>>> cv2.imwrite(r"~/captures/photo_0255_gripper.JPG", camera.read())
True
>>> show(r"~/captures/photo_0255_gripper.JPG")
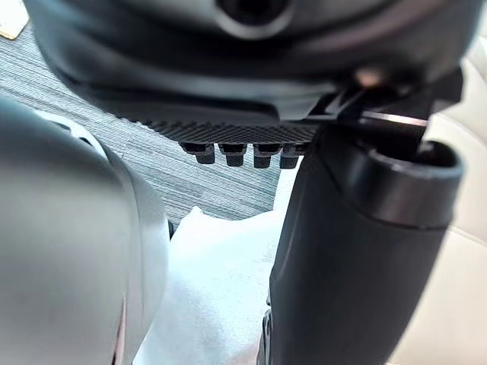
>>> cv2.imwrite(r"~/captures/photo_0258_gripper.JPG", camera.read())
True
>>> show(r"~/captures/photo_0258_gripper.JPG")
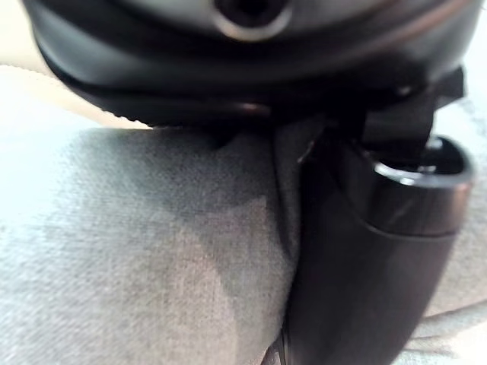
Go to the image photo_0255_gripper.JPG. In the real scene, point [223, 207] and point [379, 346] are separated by 59 cm, point to point.
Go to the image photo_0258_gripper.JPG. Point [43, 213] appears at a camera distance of 6 cm.
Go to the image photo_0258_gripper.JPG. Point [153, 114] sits 6 cm from the camera.
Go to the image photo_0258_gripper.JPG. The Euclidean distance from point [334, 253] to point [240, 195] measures 3 cm.
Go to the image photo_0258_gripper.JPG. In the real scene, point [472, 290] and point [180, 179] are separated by 10 cm, point to point.
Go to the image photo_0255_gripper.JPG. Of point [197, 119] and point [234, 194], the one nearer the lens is point [197, 119].
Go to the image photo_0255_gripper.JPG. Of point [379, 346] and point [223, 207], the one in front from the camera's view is point [379, 346].
